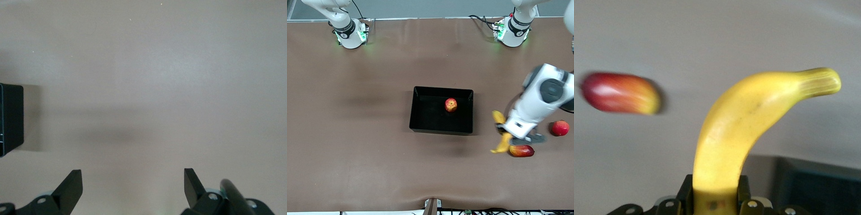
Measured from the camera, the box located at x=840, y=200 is 14.7 inches away.
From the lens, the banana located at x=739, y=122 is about 5.0 inches away.
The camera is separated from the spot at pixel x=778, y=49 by 14.7 inches.
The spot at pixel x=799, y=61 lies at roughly 14.7 inches from the camera.
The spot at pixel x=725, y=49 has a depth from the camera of 14.8 inches.
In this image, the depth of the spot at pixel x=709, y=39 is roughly 14.9 inches.
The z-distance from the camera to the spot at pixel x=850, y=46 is 14.5 inches.
